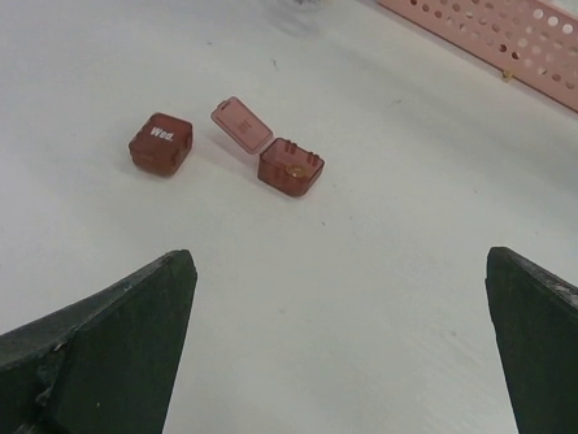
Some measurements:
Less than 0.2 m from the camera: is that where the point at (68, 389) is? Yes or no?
yes

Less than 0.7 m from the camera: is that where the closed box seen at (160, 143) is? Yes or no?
yes

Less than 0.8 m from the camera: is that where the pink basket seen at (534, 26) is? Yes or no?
yes

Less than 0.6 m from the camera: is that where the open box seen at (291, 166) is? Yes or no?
yes

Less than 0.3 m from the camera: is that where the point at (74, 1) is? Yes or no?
no

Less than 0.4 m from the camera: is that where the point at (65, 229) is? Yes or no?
yes

